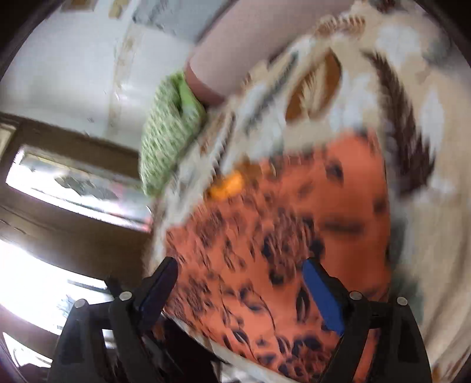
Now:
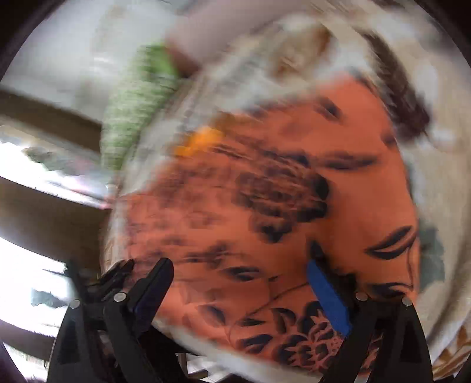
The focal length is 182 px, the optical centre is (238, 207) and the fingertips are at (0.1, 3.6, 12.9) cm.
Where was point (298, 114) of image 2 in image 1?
[310, 171]
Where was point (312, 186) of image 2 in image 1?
[311, 243]
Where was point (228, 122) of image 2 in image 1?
[255, 170]
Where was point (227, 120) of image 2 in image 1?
[252, 168]
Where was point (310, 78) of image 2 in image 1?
[323, 125]
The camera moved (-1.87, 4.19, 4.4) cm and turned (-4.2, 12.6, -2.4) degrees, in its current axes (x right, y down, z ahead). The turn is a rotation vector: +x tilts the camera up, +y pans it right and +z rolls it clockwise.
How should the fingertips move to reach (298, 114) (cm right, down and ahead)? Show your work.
In image 1: (310, 171)
Lens distortion: too large to triangulate
Depth: about 16.3 cm
Right of the camera: about 6.2 cm
Down from the camera: about -9.7 cm
From the fingertips = (right, down, depth) - fingertips = (6.2, -9.7, 16.3) - (0.1, 3.6, 12.9) = (6.1, -13.3, 3.4) cm
Would closing now pinch that exact spot? no
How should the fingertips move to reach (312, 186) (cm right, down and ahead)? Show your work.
In image 1: (311, 243)
Lens distortion: too large to triangulate
Depth: about 13.5 cm
Right of the camera: about 5.9 cm
Down from the camera: about -1.7 cm
From the fingertips = (right, down, depth) - fingertips = (5.9, -1.7, 13.5) - (0.1, 3.6, 12.9) = (5.8, -5.3, 0.6) cm
Would closing now pinch that exact spot? no
